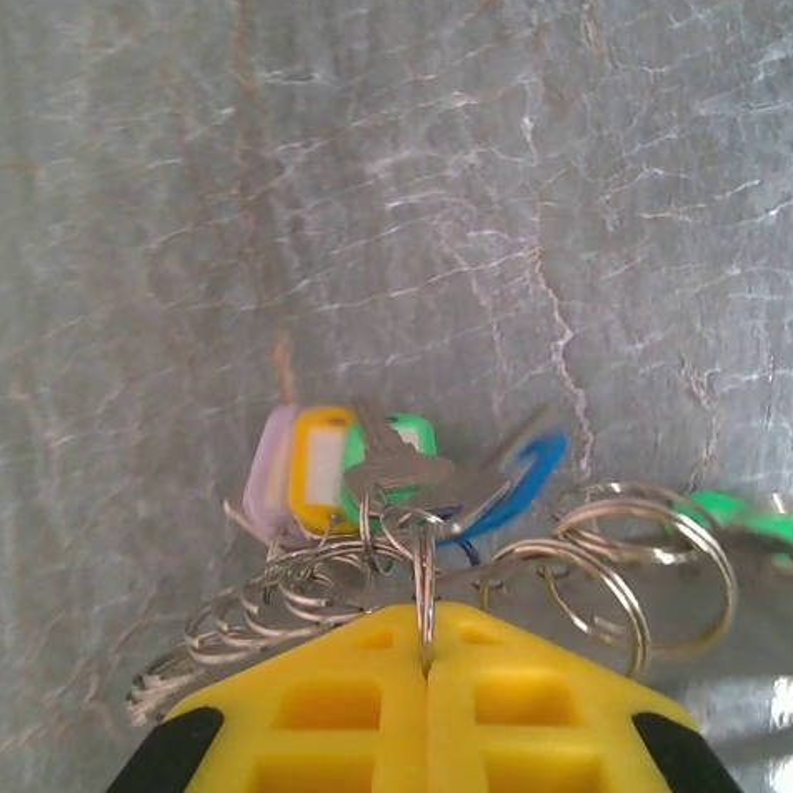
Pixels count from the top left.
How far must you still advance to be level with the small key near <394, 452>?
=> 78mm
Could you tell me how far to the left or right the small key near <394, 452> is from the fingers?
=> left by 8mm
